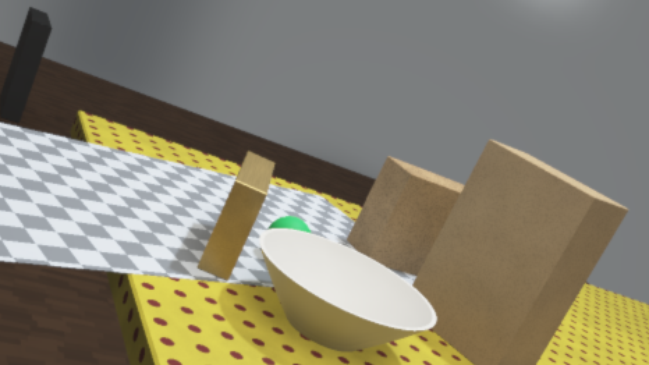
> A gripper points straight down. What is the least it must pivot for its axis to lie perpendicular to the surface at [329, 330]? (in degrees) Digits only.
47
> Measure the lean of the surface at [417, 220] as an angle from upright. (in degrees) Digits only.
0
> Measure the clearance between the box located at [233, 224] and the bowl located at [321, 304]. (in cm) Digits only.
1
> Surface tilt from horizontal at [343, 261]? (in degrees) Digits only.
51
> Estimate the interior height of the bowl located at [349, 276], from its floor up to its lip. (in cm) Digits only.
4
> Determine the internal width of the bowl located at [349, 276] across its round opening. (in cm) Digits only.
14
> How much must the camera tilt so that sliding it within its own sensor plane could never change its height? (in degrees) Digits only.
78
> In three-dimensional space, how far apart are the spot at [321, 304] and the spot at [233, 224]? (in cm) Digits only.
11
